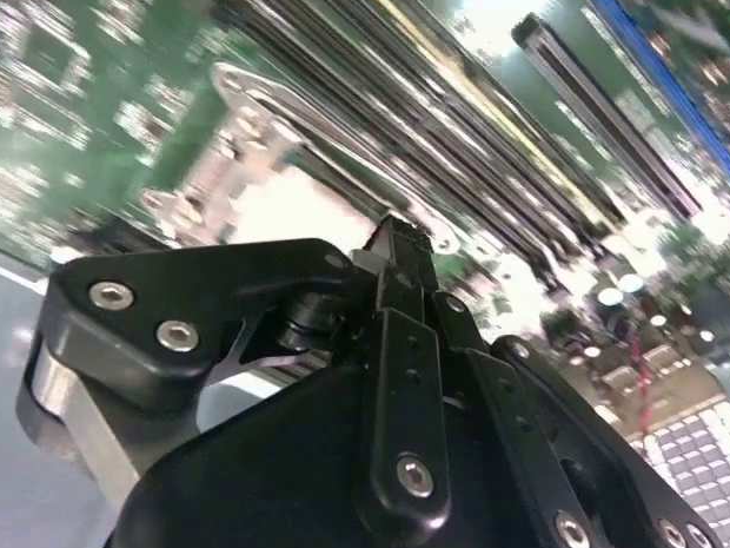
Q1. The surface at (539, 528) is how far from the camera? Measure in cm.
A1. 6.4 cm.

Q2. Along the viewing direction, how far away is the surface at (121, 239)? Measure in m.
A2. 0.180 m.

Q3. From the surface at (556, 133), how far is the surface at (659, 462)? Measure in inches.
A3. 5.6 in.

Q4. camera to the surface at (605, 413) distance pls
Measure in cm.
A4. 20.4 cm.

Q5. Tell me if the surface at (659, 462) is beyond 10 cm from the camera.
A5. Yes.

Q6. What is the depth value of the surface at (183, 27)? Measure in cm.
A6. 13.5 cm.

